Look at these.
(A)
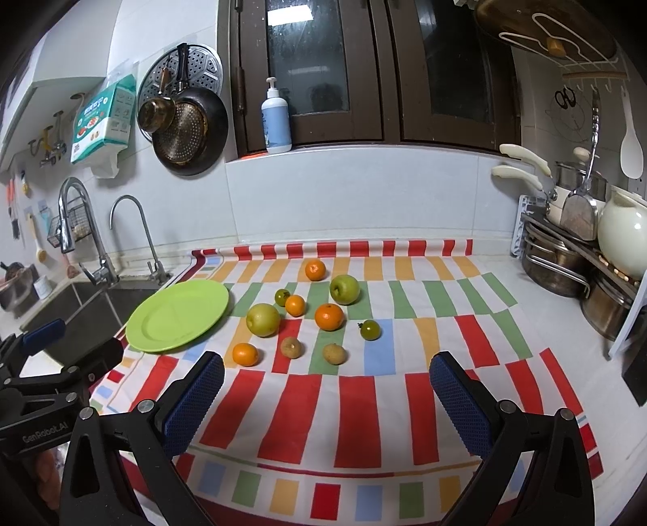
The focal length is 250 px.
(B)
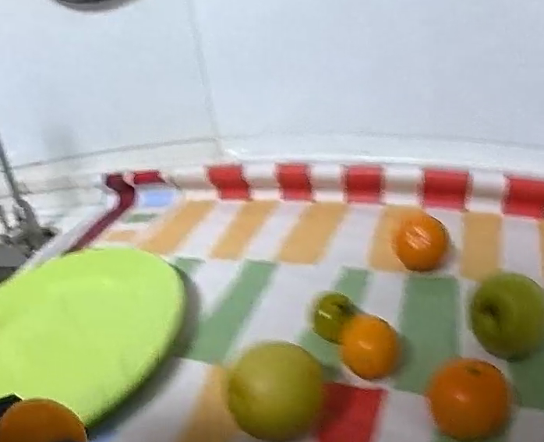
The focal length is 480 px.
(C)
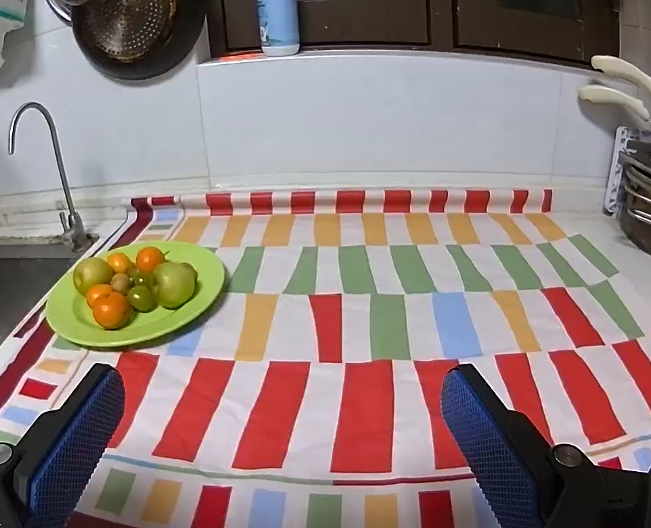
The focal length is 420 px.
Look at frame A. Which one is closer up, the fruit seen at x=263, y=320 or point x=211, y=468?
The closer one is point x=211, y=468.

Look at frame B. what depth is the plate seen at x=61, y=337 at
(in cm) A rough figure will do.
That's 33 cm.

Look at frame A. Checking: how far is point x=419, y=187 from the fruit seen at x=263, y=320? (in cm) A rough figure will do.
43 cm

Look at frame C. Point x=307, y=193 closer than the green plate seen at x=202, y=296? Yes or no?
no

